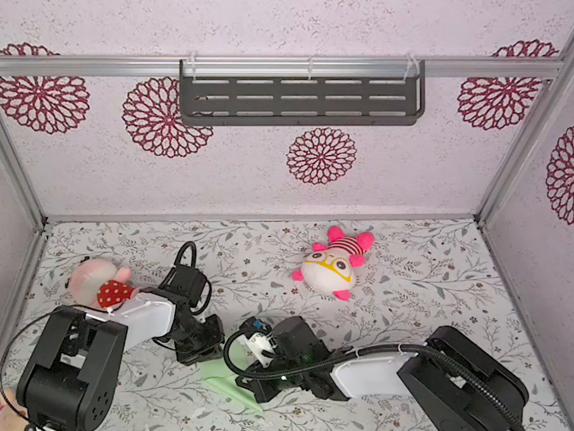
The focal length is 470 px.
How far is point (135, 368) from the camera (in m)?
0.968
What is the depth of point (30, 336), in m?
1.018
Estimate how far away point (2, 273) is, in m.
1.102
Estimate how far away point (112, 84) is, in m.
0.996
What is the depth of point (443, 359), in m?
0.580
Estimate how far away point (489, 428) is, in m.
0.503
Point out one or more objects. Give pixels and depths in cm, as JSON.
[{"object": "white pink owl plush", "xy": [330, 269], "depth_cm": 103.0}]
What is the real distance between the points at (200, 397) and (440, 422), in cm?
50.3
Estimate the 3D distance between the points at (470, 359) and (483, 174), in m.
0.802
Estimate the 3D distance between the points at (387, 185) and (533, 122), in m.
0.342
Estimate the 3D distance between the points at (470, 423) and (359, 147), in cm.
77.8
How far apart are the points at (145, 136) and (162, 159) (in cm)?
6.9
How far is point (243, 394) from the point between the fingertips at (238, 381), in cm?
3.4
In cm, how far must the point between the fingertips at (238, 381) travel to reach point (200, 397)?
8.0
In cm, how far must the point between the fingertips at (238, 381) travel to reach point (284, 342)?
20.1
